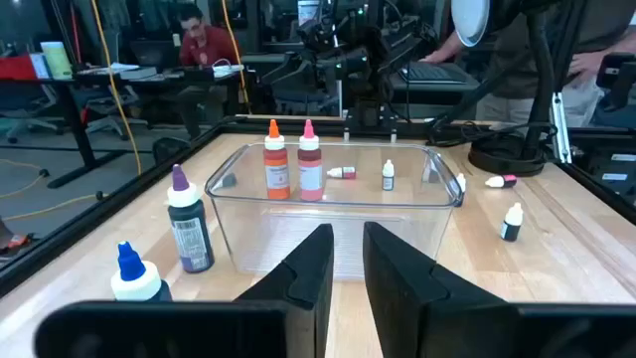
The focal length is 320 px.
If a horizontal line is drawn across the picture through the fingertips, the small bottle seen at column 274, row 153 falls above it.
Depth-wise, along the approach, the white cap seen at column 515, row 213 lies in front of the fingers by 257 mm.
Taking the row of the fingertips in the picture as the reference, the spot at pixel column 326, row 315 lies below it.
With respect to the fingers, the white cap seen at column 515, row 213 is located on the right.
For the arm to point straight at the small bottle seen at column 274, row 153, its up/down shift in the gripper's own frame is 63 mm down.
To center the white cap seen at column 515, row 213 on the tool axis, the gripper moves 225 mm right and 113 mm down.
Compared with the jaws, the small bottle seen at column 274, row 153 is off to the left.
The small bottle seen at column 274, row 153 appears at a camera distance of 460 mm.
